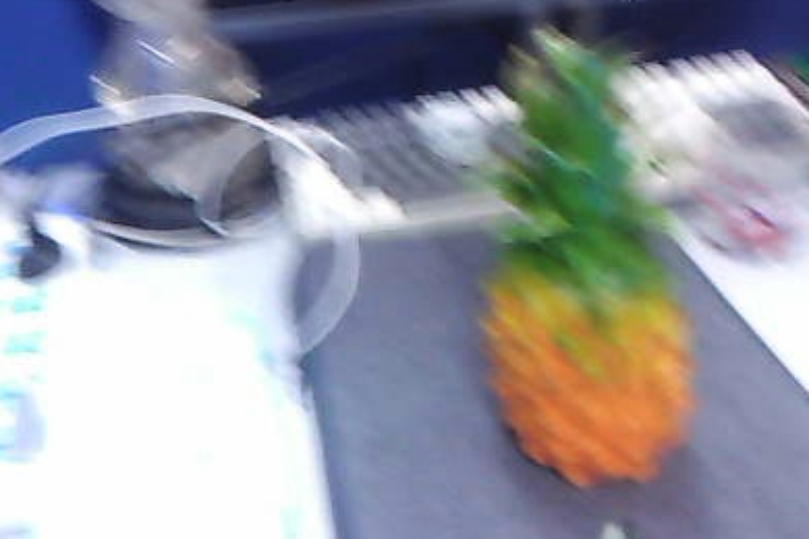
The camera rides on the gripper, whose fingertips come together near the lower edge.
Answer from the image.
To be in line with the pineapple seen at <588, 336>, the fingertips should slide 12.6 centimetres to the right.
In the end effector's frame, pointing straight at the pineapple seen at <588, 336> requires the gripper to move down.
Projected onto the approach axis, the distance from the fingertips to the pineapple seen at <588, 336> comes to 27.8 centimetres.
